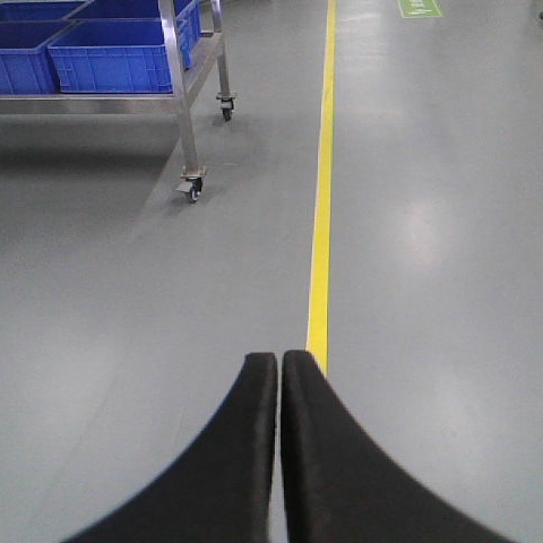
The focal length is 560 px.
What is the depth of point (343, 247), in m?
1.842
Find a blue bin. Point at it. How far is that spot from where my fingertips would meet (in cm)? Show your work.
Where the fingertips would meet: pixel (278, 393), depth: about 12.0 cm
Blue bin: pixel (103, 55), depth: about 190.4 cm
Forward = object depth - fingertip depth = 190.4 - 12.0 = 178.4 cm
Right of the fingertips: about -59.1 cm
Down from the fingertips: about -70.3 cm
Straight-line distance = sqrt(forward^2 + right^2 + down^2) = sqrt(178.4^2 + (-59.1)^2 + (-70.3)^2) = 200.7 cm
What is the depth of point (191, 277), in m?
1.748
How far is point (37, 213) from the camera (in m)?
2.089
